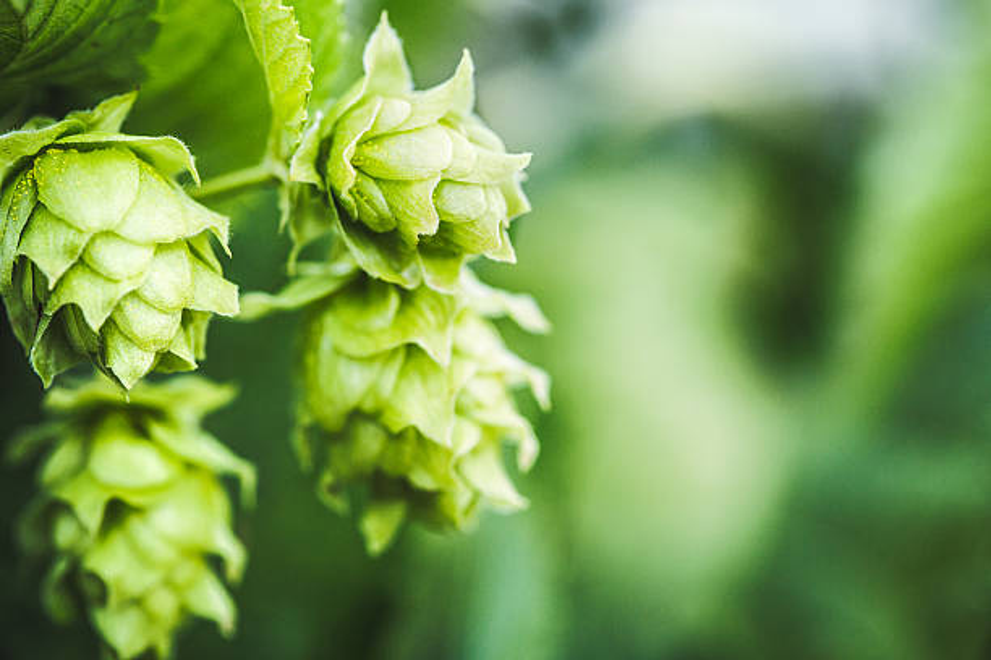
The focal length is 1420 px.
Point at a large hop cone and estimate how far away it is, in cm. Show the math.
Pixel: (410, 397)
Edges: (329, 270), (504, 510)
Size in the image = sqrt((504 - 329)**2 + (510 - 270)**2) = 297 px
Actual size ~ 3.6 cm
Depth = focal length * actual size / size in the image = 1420 * 3.6 / 297 = 17.2 cm
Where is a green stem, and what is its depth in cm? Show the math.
Pixel: (235, 181)
Edges: (190, 194), (274, 172)
Size in the image = sqrt((274 - 190)**2 + (194 - 172)**2) = 87 px
Actual size ~ 1.1 cm
Depth = focal length * actual size / size in the image = 1420 * 1.1 / 87 = 18.0 cm
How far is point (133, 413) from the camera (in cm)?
18.8
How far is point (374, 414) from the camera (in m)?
0.17
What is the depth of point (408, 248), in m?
0.16
